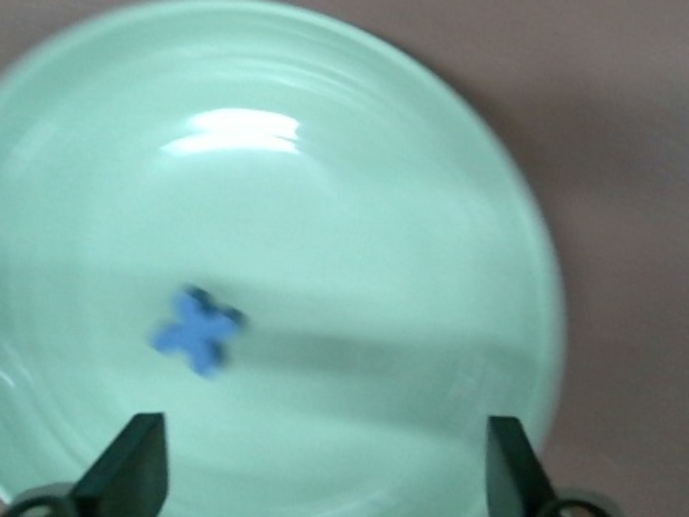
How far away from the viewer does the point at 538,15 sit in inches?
7.37

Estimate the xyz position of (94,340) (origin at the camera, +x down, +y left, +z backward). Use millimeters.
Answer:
(28, 87, -226)

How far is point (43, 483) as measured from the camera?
0.225 m

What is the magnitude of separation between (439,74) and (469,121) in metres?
0.030

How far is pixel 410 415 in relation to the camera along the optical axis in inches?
8.58

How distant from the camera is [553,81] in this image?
19.1cm

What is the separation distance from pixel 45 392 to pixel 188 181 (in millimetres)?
91

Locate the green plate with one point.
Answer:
[492,226]

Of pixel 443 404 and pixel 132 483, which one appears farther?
pixel 443 404

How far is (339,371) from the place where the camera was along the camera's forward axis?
218 millimetres

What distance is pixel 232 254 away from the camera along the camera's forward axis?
0.213 metres

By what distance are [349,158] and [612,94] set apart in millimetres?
84

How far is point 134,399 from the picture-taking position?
0.230 metres

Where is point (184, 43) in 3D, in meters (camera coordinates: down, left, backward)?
(-0.063, 0.047, -0.186)

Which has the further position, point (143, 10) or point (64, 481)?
point (64, 481)

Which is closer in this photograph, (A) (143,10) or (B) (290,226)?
(A) (143,10)

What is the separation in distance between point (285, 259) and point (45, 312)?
8.6 centimetres

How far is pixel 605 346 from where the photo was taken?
0.691ft
